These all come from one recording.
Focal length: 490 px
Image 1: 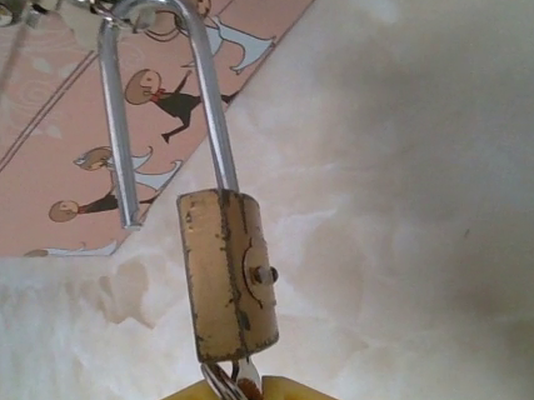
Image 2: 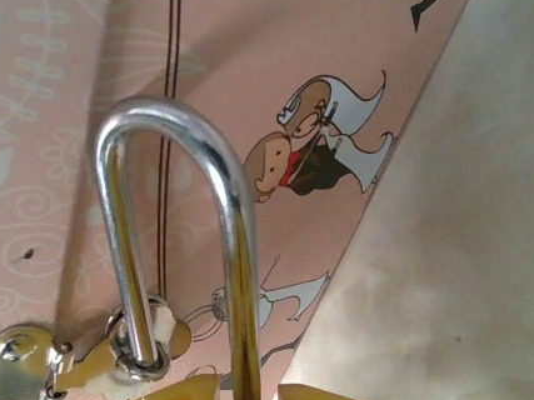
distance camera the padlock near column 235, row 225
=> about 6.8 centimetres
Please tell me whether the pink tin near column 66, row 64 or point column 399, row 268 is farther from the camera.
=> point column 399, row 268
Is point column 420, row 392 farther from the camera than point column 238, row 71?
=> yep
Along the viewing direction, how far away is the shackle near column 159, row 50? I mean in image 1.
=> about 13.0 centimetres
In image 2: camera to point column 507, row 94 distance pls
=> about 9.3 centimetres
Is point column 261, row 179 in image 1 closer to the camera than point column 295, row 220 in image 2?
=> nope
